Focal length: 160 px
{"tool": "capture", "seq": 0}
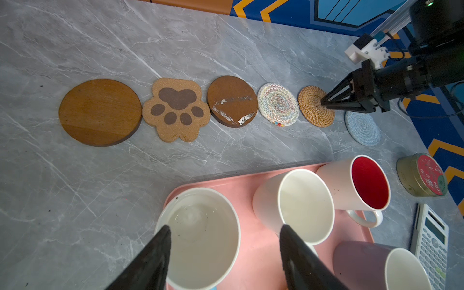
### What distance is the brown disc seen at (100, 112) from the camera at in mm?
257

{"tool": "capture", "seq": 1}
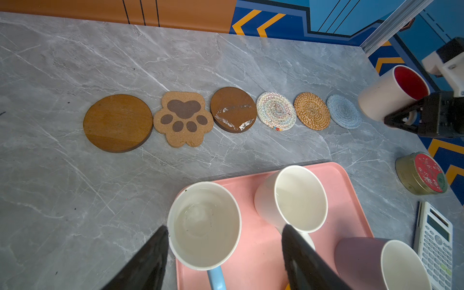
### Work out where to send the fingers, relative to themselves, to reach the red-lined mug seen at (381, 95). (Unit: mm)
326 to the right / 17 up / 276 forward

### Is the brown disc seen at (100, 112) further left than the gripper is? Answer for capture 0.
Yep.

